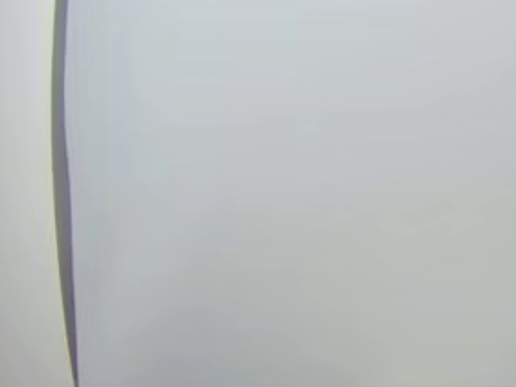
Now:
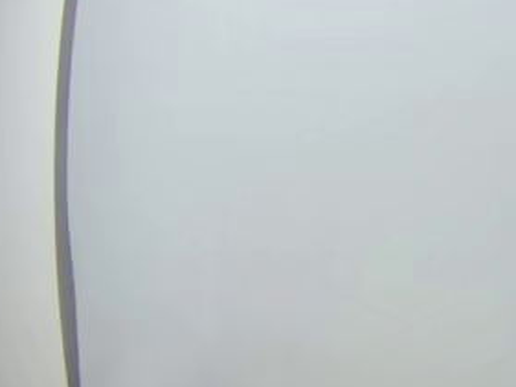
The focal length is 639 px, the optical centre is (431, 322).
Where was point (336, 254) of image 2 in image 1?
[335, 124]
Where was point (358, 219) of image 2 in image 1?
[358, 87]
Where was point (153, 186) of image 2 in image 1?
[150, 75]
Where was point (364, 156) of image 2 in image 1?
[363, 27]
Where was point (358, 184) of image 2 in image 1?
[358, 54]
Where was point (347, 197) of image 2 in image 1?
[347, 67]
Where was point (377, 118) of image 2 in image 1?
out of view
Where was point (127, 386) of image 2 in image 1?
[120, 282]
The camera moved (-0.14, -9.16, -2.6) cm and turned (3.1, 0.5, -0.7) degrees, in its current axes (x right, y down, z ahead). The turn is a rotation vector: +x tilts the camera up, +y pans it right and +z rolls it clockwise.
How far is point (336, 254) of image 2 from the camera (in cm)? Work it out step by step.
Match in image 1: (335, 124)
Lens distortion: too large to triangulate
Estimated depth ~ 61.6 cm
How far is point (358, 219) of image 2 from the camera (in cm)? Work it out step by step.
Match in image 1: (358, 87)
Lens distortion: too large to triangulate
Estimated depth ~ 60.6 cm
